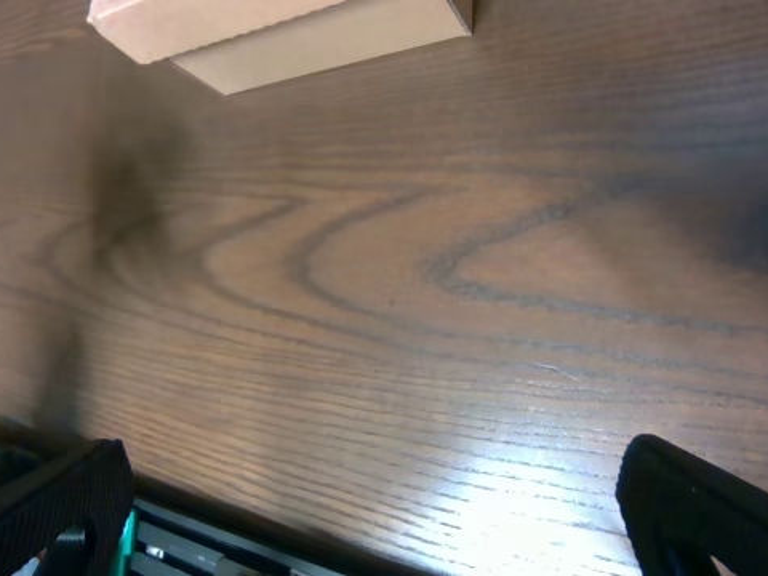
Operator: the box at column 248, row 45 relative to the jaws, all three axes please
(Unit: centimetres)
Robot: Looks like 7.4cm to the left, 7.4cm up and 26.6cm forward.
